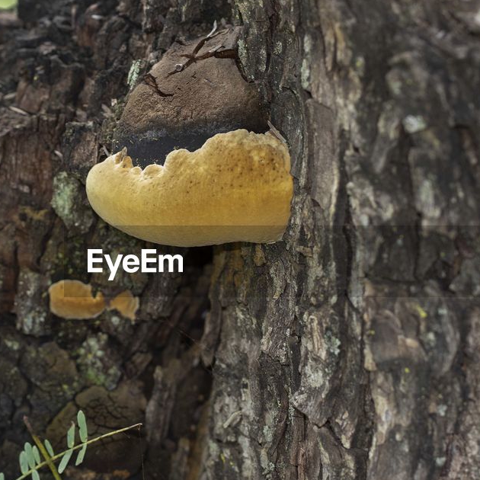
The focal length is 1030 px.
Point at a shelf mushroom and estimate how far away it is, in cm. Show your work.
Location: (203, 174)
Endpoints: (187, 246), (204, 37)
Span in pixels = sqrt((204 - 187)^2 + (246 - 37)^2) = 210 px
Real span ≈ 6.9 cm
Depth = focal length * real span / span in pixels = 1030 * 6.9 / 210 = 33.8 cm
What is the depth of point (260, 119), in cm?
34.0
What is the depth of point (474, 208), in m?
0.30
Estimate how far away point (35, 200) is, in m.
0.39
